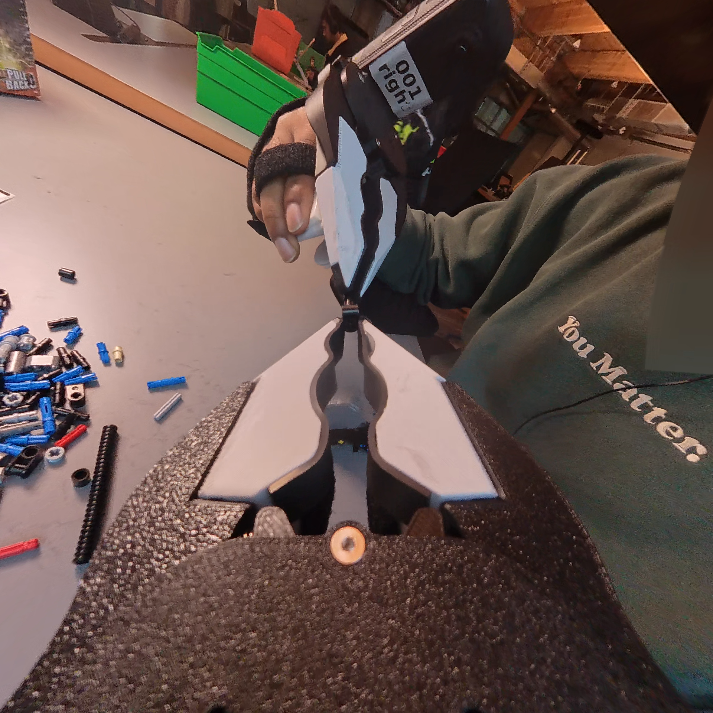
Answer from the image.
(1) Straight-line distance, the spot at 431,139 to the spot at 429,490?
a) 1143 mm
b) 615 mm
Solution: a)
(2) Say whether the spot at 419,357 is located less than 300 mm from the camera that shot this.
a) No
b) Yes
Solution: a)
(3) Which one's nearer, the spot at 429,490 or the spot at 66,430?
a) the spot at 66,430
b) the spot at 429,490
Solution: b)
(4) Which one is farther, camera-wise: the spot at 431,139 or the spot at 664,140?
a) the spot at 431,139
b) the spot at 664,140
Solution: b)
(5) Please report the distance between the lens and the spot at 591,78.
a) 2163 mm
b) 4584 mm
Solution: b)
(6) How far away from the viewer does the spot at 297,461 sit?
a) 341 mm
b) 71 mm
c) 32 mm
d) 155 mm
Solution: b)
